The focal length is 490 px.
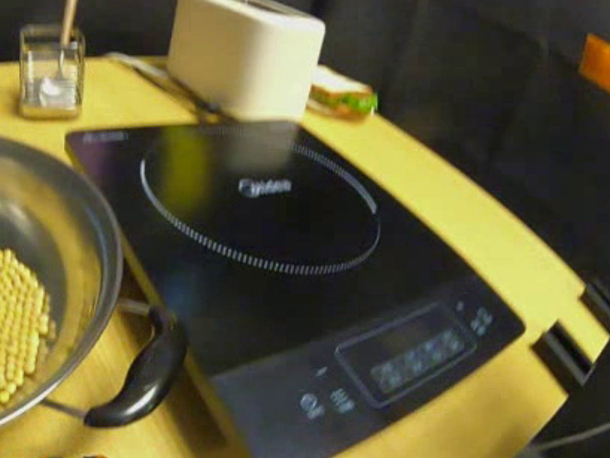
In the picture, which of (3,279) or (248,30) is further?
(248,30)

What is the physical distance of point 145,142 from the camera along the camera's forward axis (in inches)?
15.60

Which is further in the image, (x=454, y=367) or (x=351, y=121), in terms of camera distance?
(x=351, y=121)

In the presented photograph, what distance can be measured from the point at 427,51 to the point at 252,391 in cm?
113.5

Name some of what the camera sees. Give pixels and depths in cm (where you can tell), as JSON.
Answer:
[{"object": "glass holder", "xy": [52, 69]}, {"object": "white toaster", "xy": [243, 52], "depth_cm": 55.7}, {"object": "black induction cooktop", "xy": [297, 264], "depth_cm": 32.6}]

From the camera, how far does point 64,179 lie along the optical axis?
26.4 cm

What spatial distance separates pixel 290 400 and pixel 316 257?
13.1 centimetres

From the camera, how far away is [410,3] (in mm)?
1029

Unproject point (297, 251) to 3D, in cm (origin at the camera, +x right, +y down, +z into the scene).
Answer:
(-0.5, 1.7, 33.7)

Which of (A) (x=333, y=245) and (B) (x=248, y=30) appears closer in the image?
(A) (x=333, y=245)

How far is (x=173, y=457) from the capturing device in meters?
0.213

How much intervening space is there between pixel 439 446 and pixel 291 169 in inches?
11.40

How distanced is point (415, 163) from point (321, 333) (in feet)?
1.561

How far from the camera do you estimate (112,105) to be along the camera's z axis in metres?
0.566

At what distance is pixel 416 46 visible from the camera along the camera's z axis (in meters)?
1.111

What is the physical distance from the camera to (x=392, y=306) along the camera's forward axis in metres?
0.329

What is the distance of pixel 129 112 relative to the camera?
55.7cm

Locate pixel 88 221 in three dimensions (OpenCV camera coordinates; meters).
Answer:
(-0.121, -0.005, 0.249)
